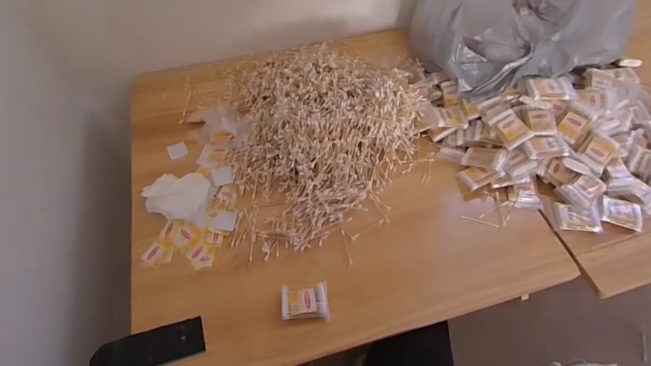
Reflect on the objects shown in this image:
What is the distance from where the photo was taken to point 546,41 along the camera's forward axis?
0.85 meters

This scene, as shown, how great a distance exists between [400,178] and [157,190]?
499mm

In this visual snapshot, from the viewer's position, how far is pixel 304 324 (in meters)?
0.63

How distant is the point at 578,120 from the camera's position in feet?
2.56

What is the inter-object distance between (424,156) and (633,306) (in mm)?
940

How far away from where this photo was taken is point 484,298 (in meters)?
0.66

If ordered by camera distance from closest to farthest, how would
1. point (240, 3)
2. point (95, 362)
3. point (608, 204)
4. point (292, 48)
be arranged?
point (95, 362), point (608, 204), point (240, 3), point (292, 48)

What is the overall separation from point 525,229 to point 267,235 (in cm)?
50.8

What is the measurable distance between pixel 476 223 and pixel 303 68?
0.51 metres

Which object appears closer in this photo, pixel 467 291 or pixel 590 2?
pixel 467 291

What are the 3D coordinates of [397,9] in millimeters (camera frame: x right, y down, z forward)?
(203, -489, 1049)

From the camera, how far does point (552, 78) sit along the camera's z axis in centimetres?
79.7

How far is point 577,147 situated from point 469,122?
22.0 centimetres

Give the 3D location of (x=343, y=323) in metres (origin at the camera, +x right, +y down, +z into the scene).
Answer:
(0.030, 0.237, 0.630)

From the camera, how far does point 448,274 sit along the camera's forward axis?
0.69 meters

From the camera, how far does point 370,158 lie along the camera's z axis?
2.644 ft

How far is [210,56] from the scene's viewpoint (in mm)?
893

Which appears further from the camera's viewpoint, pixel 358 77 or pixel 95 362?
pixel 358 77

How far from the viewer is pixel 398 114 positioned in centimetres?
80.9

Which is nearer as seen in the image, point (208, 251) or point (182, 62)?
point (208, 251)

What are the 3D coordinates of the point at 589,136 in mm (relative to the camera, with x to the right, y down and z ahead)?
(553, -97, 783)

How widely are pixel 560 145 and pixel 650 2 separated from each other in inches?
37.11

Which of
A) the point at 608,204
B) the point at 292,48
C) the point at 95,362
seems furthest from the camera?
the point at 292,48
